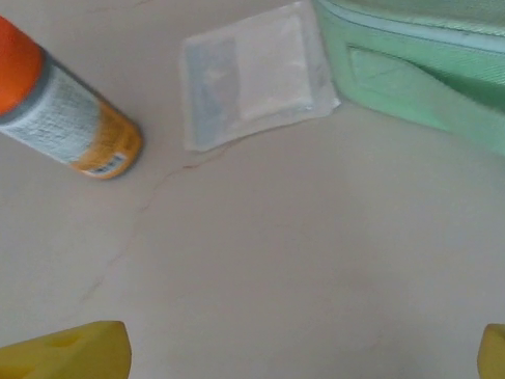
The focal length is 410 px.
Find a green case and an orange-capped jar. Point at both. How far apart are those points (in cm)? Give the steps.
Green case: at (500, 47), depth ≈ 15.2 cm
Orange-capped jar: at (23, 92), depth ≈ 20.5 cm
Difference in the image plane ≈ 21.6 cm
Depth difference = 20.5 − 15.2 = 5.3 cm
Straight-line distance = √(difference in the image plane² + depth difference²) = √(21.6² + 5.3²) = 22.2 cm
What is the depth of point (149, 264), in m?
0.259
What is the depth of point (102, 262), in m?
0.269
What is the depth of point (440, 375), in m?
0.198
